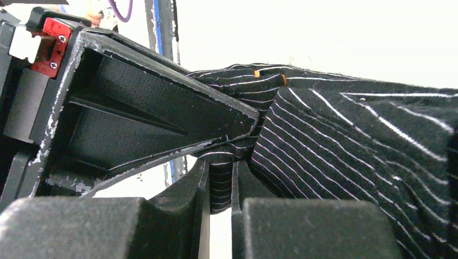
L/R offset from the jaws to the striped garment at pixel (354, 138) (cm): 4.7 right
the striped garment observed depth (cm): 7.9
